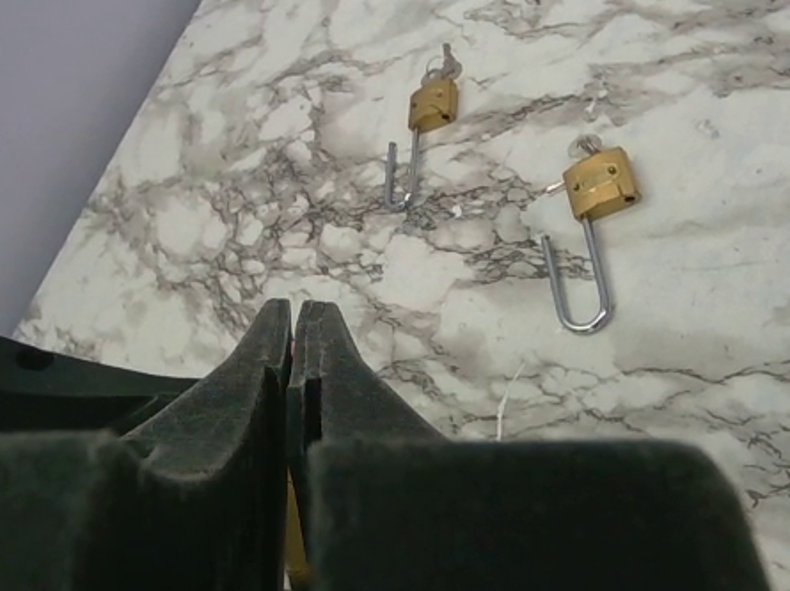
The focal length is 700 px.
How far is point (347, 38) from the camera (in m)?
0.538
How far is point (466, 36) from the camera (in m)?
0.446
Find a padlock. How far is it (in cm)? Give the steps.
Location: (599, 181)
Edges: (568, 194), (630, 173)
Apparent span = √((630 − 568)² + (194 − 173)²) = 65 px
Real span ≈ 2.8 cm
Distance = focal length × real span / apparent span = 700 × 2.8 / 65 = 30.2 cm
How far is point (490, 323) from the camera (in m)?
0.333
